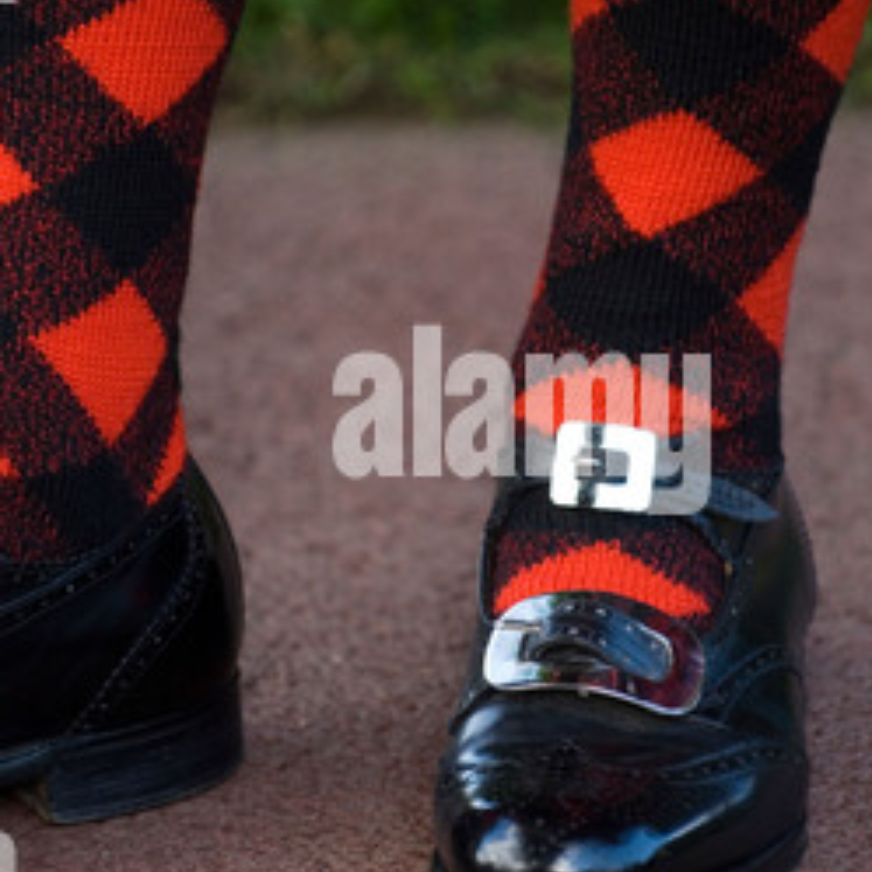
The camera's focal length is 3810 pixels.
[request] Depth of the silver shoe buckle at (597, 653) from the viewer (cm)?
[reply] About 116.0 centimetres.
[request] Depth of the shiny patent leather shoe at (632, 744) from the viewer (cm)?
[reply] About 114.5 centimetres.
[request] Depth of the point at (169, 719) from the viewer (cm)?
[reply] About 121.3 centimetres.
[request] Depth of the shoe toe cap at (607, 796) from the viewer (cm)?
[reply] About 112.7 centimetres.
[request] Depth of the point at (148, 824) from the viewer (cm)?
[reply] About 121.0 centimetres.
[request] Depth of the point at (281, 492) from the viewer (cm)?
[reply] About 154.8 centimetres.
